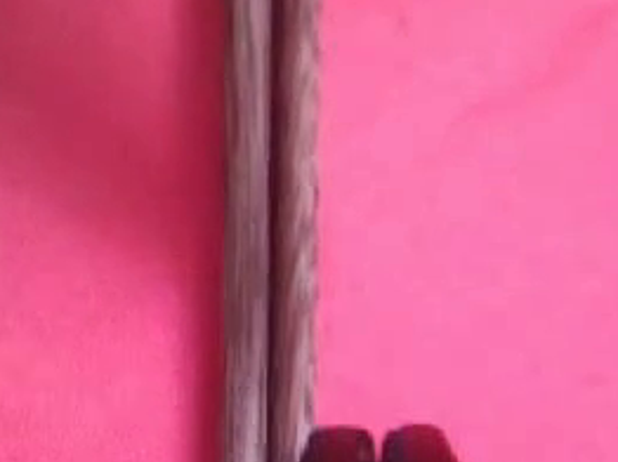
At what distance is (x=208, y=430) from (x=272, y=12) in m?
0.053

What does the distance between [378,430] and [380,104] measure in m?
0.042

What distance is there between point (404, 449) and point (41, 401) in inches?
2.25

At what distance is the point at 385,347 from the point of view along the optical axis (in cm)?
14.7

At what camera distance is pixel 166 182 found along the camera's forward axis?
0.470 ft

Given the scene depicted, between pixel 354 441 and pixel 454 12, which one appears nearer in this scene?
pixel 354 441

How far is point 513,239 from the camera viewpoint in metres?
0.145

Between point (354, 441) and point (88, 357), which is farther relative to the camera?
point (88, 357)

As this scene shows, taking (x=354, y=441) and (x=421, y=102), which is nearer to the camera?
(x=354, y=441)

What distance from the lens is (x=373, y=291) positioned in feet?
0.479

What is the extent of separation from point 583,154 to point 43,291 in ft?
0.226

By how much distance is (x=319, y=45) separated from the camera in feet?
0.461

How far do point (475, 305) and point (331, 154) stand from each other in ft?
0.087

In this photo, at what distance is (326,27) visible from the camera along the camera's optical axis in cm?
14.0

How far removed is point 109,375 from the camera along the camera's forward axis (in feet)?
0.485

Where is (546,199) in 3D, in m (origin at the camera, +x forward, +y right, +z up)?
(0.144, 0.030, 0.004)

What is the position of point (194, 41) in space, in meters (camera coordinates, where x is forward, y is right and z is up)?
(0.140, -0.014, 0.023)

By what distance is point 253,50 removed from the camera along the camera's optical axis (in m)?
0.140

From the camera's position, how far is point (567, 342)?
0.483 feet

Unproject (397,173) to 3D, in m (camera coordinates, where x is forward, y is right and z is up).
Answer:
(0.143, 0.011, 0.007)
